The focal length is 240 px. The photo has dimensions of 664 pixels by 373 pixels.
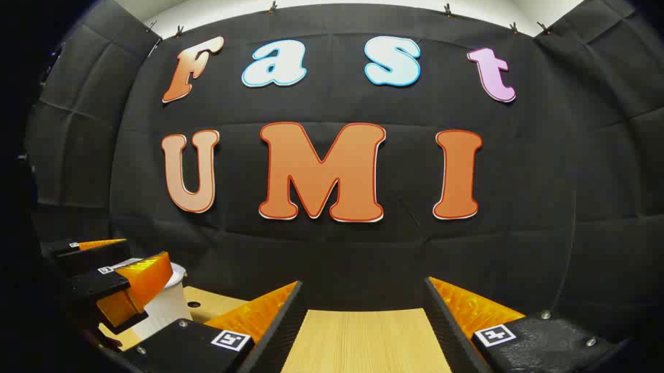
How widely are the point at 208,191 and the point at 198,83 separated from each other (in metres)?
0.445

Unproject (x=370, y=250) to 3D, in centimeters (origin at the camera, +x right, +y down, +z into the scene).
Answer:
(10.4, 20.3, 62.0)

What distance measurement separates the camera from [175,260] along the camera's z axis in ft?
2.369

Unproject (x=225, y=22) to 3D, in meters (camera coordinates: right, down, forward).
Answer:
(-0.474, -0.752, 0.658)

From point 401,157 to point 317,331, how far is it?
598 mm

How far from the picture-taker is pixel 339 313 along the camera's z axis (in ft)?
2.100

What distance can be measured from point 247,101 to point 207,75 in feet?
0.809

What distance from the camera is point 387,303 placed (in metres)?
0.621

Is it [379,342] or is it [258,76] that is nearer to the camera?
[379,342]

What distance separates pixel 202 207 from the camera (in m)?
0.688

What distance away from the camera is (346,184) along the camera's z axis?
2.008ft

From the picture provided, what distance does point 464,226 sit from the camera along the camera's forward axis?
58.8 centimetres

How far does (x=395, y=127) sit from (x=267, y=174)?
1.274 feet

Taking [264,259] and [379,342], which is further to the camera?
[264,259]

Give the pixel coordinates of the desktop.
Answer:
(392, 361)

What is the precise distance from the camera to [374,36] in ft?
1.947

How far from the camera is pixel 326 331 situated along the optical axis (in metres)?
0.527
